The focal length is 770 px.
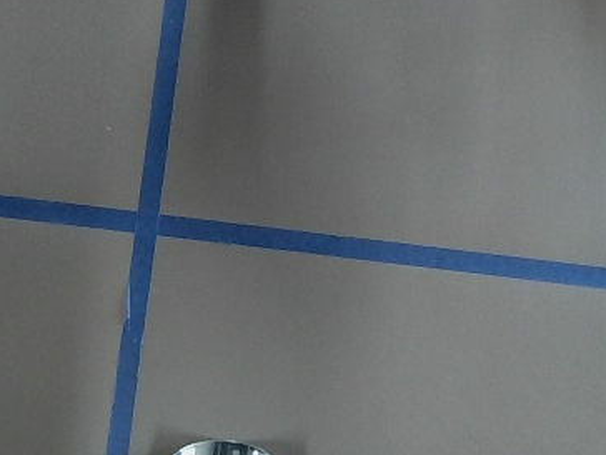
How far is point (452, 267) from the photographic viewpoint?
371mm

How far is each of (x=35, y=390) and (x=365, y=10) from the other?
9.24 inches

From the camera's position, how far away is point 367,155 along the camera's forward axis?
0.37 meters

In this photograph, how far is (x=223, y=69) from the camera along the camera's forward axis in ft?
1.18

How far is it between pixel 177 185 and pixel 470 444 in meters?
0.18

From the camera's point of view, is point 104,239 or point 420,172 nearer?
point 104,239

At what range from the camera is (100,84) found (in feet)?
1.16

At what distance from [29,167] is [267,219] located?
11.2 centimetres

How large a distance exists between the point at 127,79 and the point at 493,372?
8.67 inches

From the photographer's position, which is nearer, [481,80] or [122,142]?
[122,142]

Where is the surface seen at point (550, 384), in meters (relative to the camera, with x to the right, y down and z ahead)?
(0.117, 0.074, 0.374)

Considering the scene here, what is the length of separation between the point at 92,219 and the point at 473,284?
0.595 feet

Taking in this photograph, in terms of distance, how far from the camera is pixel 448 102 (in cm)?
37.5

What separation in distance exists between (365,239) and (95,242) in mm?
126

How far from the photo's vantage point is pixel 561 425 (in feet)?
1.23

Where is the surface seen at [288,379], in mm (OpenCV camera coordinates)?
(-7, 70, 357)

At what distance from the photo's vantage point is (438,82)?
375 mm

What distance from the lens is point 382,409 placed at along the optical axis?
0.36 meters

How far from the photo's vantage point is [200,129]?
0.36 meters

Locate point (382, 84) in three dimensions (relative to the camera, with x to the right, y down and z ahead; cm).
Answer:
(3.7, -6.8, 37.1)

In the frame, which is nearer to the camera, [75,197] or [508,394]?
[75,197]
